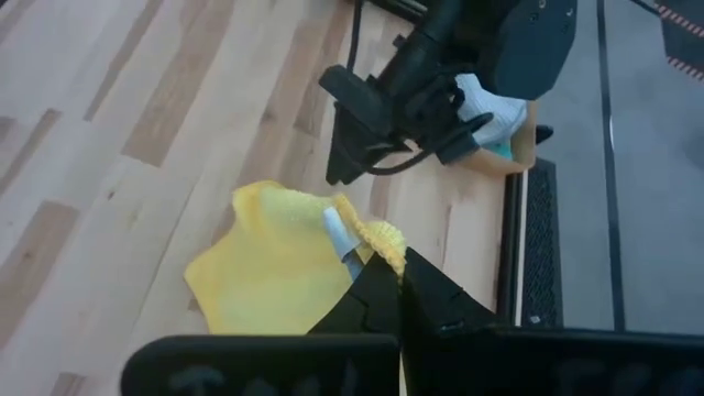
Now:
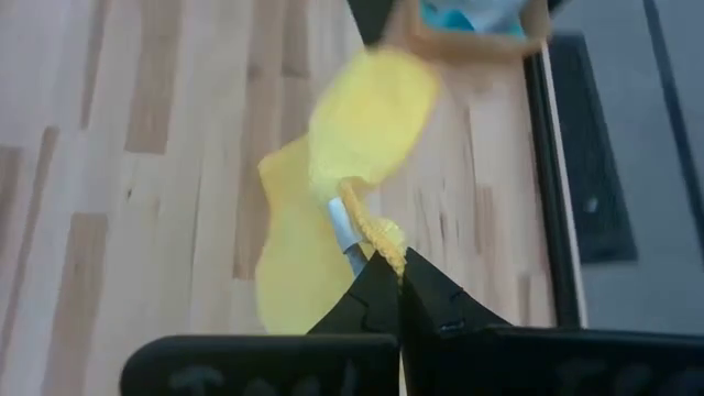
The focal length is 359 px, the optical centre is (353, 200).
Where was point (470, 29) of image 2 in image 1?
[469, 139]
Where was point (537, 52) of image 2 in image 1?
[518, 175]
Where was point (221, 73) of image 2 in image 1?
[239, 109]
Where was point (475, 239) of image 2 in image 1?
hidden
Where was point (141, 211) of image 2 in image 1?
[116, 216]
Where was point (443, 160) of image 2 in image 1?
[418, 246]
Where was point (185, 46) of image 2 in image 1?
[213, 75]
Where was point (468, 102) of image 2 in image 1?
[451, 201]
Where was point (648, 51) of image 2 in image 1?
[602, 192]
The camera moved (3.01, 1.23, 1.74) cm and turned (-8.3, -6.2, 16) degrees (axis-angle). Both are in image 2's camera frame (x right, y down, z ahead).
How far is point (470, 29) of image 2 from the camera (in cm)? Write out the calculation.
Same point in image 1: (469, 139)
Lens distortion: small
Without the rotation = (469, 139) rotated by (8.3, 6.2, -16) degrees = (488, 42)
Disparity in x = 488 - 470 = 18 px
Pixels from centre = 488 - 353 = 135 px
Depth = (focal length × move right - pixels from centre × move ahead) / disparity = (359 × 3.01 - 135 × 1.74) / 18 = (1080.59 - 234.9) / 18 = 845.69 / 18 = 47.0 cm
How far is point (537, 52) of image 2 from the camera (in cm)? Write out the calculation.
Same point in image 1: (518, 175)
Lens distortion: small
Without the rotation = (518, 175) rotated by (8.3, 6.2, -16) degrees = (551, 65)
Disparity in x = 551 - 537 = 14 px
Pixels from centre = 551 - 353 = 198 px
Depth = (focal length × move right - pixels from centre × move ahead) / disparity = (359 × 3.01 - 198 × 1.74) / 14 = (1080.59 - 344.52) / 14 = 736.07 / 14 = 52.6 cm
